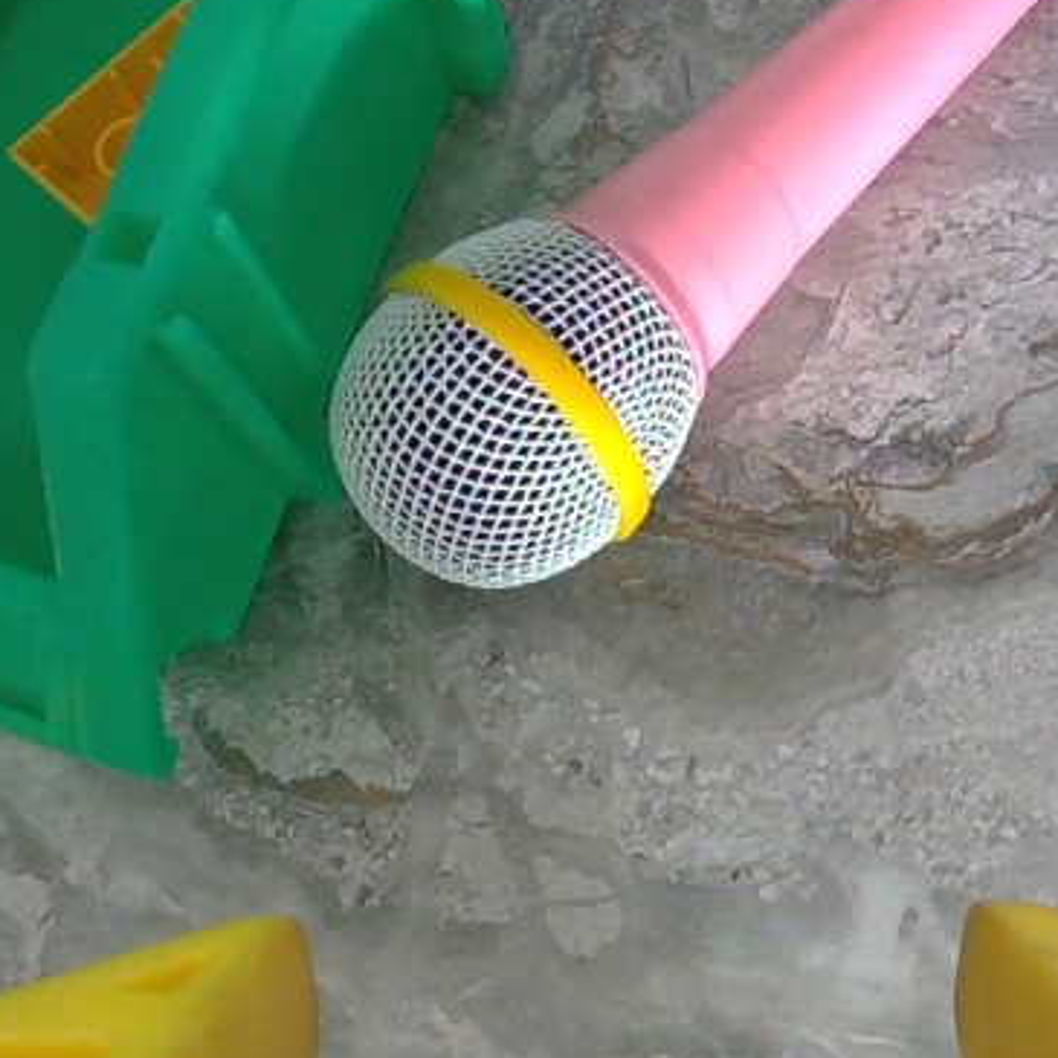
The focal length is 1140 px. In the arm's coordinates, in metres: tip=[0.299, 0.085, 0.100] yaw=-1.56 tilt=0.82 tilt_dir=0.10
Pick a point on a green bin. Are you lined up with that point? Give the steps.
Green bin: at (128, 334)
Where the gripper would land if lowered straight down: (688, 972)
Error right in the image ≈ -0.055 m
Error up in the image ≈ 0.067 m
Image right, in the arm's axes = (cos(yaw), sin(yaw)) = (cos(-1.56), sin(-1.56)) = (0.011, -1.000)
Image up, in the arm's axes = (-sin(yaw), cos(yaw)) = (1.000, 0.011)
Move = error right × image right + error up × image up = -0.055 × (0.011, -1.000) + 0.067 × (1.000, 0.011) = (0.066, 0.056) m
New position = tip + move = (0.299, 0.085) + (0.066, 0.056) = (0.365, 0.141) m
Distance to move = √(0.066² + 0.056²) = 0.087 m
Lined up (within 0.02 m)? 0.087 ≥ 0.02, so no
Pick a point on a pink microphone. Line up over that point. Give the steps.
Pink microphone: at (650, 276)
Where the gripper would land if lowered straight down: (688, 972)
Error right in the image ≈ 0.001 m
Error up in the image ≈ 0.093 m
Image right, in the arm's axes = (cos(yaw), sin(yaw)) = (cos(-1.56), sin(-1.56)) = (0.011, -1.000)
Image up, in the arm's axes = (-sin(yaw), cos(yaw)) = (1.000, 0.011)
Move = error right × image right + error up × image up = 0.001 × (0.011, -1.000) + 0.093 × (1.000, 0.011) = (0.093, 0.000) m
New position = tip + move = (0.299, 0.085) + (0.093, 0.000) = (0.392, 0.085) m
Distance to move = √(0.093² + 0.000²) = 0.093 m
Lined up before moving (within 0.02 m)? 0.093 ≥ 0.02, so no
